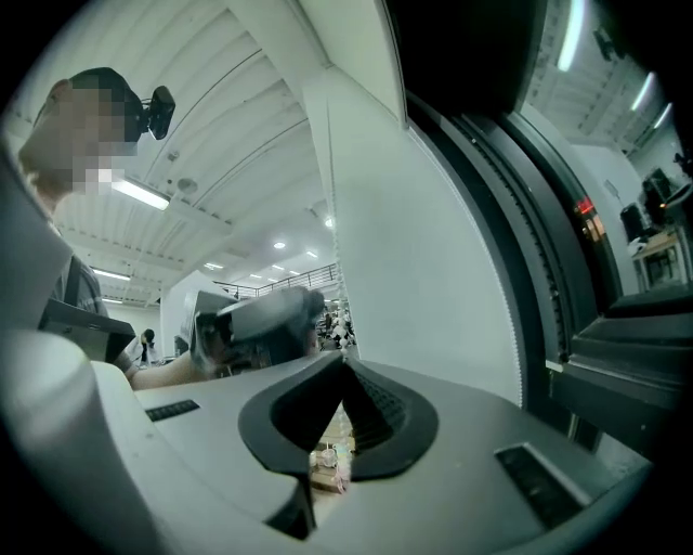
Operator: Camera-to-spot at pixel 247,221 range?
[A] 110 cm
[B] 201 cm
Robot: B
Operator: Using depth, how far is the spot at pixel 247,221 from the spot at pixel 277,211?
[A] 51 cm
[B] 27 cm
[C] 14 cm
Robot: A
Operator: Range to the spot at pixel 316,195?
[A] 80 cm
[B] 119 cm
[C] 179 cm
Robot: C
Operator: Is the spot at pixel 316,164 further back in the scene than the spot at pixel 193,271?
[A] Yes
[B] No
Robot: B
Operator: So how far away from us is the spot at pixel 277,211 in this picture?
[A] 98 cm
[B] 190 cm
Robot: B
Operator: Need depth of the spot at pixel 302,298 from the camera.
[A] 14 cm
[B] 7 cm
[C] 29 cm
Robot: A
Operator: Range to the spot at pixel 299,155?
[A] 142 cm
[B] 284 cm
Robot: A
